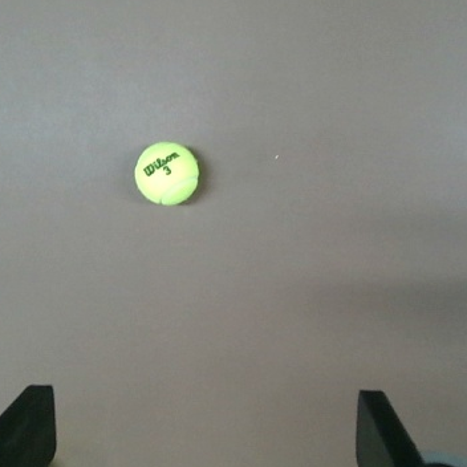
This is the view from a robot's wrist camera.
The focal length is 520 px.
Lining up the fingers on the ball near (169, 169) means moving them 6.4cm left and 8.7cm up.
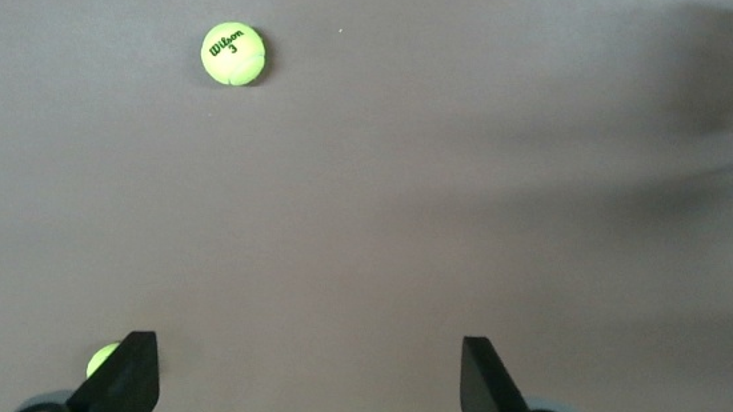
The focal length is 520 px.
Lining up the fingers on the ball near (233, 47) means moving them 10.6cm left and 15.8cm up.
